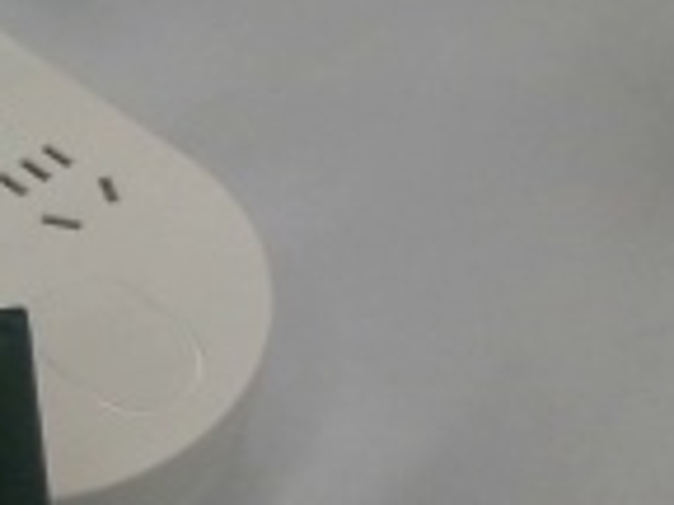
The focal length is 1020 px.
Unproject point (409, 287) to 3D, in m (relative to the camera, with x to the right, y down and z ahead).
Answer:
(0.019, 0.009, 0.263)

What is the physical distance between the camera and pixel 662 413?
25.2cm

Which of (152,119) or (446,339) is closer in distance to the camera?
(446,339)

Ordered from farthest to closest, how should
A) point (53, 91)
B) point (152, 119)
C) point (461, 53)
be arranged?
point (461, 53)
point (152, 119)
point (53, 91)

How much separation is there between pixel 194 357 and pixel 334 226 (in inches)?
3.25

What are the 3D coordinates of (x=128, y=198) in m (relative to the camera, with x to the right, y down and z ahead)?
(-0.044, -0.011, 0.221)

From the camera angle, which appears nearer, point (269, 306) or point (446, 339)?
point (269, 306)

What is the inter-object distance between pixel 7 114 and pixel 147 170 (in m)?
0.033

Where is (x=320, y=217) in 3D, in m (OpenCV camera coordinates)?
(-0.004, -0.009, 0.272)

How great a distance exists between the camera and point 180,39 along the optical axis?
0.308m

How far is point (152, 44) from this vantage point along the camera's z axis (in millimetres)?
303

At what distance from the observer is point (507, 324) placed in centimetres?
26.1

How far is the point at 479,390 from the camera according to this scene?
24.6 cm

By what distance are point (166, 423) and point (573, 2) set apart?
250 mm

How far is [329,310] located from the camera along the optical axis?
252 mm

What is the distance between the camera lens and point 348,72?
1.033 ft

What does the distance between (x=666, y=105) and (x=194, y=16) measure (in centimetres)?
16.0

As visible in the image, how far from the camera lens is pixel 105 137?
0.761ft

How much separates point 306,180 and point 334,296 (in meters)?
0.041

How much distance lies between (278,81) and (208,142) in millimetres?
36

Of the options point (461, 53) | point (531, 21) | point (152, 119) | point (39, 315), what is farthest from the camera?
point (531, 21)

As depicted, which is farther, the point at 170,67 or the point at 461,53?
the point at 461,53

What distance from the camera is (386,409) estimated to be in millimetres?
237
